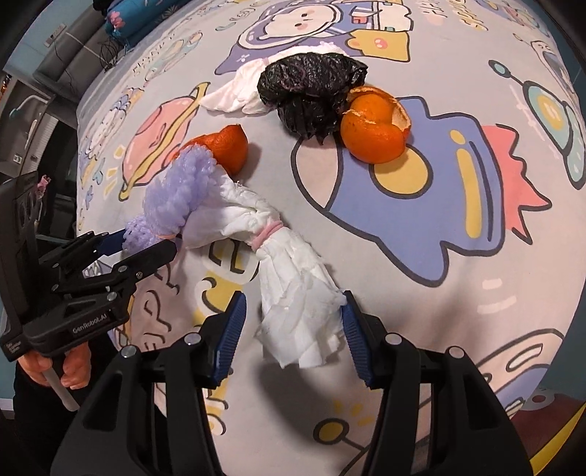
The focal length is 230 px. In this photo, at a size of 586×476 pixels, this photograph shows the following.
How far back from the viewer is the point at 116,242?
0.530ft

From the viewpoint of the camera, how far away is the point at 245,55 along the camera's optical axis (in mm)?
223

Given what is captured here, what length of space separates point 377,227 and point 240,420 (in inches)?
6.84

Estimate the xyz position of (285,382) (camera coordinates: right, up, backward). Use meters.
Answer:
(-0.005, -0.095, -0.126)

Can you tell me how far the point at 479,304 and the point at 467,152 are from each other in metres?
0.11

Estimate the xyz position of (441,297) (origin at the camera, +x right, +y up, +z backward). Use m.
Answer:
(0.088, -0.035, -0.109)

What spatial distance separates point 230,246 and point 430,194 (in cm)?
14.3

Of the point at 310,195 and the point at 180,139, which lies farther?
the point at 180,139

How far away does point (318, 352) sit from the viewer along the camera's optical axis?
0.11 meters

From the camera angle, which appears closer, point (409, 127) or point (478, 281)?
point (478, 281)

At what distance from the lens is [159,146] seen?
0.746 ft

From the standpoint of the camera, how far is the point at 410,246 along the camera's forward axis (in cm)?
12.2

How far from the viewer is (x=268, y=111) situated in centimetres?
18.0

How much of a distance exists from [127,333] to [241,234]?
185 mm

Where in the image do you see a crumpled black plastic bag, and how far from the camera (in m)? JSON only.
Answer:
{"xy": [311, 91], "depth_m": 0.121}

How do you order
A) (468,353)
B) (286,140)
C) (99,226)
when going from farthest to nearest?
(99,226) → (286,140) → (468,353)

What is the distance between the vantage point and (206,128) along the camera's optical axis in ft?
0.66

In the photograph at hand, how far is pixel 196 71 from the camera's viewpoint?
0.26 m

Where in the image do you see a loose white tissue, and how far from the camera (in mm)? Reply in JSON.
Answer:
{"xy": [238, 95], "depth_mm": 180}
